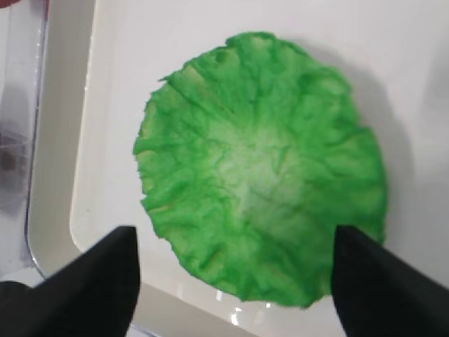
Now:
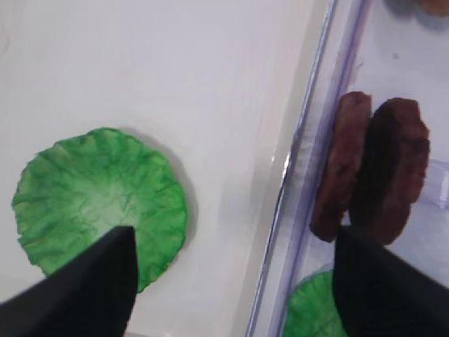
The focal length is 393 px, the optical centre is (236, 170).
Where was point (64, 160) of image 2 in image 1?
[196, 90]
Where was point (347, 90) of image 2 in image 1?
out of view
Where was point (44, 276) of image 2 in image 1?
[178, 250]
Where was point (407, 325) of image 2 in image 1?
on the gripper
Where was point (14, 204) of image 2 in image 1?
[137, 153]
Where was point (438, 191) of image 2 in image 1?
out of view
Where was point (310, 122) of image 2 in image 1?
out of view
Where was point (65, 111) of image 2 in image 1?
[202, 20]
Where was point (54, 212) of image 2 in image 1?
[184, 168]
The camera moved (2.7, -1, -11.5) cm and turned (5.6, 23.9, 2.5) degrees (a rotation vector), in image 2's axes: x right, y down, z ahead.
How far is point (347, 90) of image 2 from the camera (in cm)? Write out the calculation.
Same point in image 1: out of view, so can't triangulate
Depth by eye ≈ 29.1 cm
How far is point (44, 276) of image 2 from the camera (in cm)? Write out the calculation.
Same point in image 1: (178, 250)
Lens distortion: small
With the camera's turn undone = (178, 250) rotated by (-5.6, -23.9, -2.5) degrees = (-12, 316)
Disparity in x = -12 - 44 = -56 px
Pixels from centre = -12 - 236 = -248 px
Depth = (focal length × move right - pixels from centre × move ahead) / disparity = (393 × 2.7 - (-248) × (-11.5)) / (-56) = (1061.1 - 2852) / (-56) = -1790.9 / (-56) = 32.0 cm
